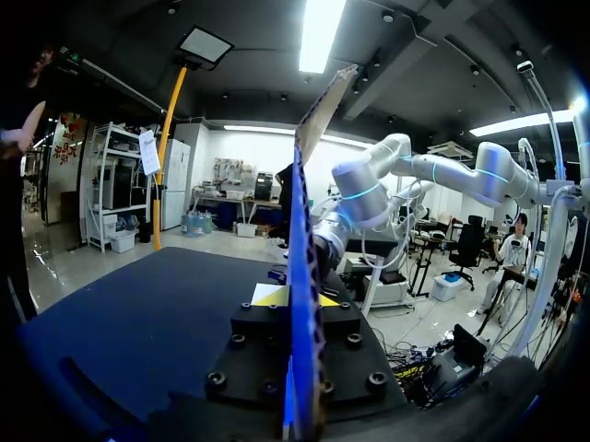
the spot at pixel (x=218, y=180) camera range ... 4.7 meters
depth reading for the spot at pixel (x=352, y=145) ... 4.9 meters
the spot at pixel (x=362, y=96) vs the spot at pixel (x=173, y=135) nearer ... the spot at pixel (x=362, y=96)
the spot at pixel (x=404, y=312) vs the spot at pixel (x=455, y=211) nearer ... the spot at pixel (x=404, y=312)
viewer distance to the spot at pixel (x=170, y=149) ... 3.3 meters
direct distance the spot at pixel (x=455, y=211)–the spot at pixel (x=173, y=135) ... 8.5 meters
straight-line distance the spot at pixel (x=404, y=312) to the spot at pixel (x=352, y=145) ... 4.5 meters
